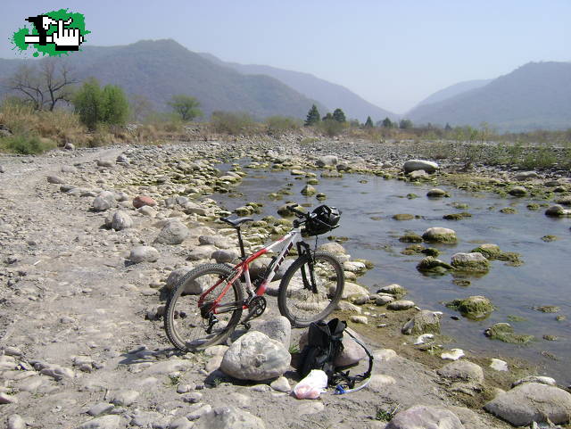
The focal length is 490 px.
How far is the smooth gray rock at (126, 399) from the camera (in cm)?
303.9
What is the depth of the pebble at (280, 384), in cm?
332.2
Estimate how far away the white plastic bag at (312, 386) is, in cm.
327.1
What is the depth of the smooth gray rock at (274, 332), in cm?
390.8
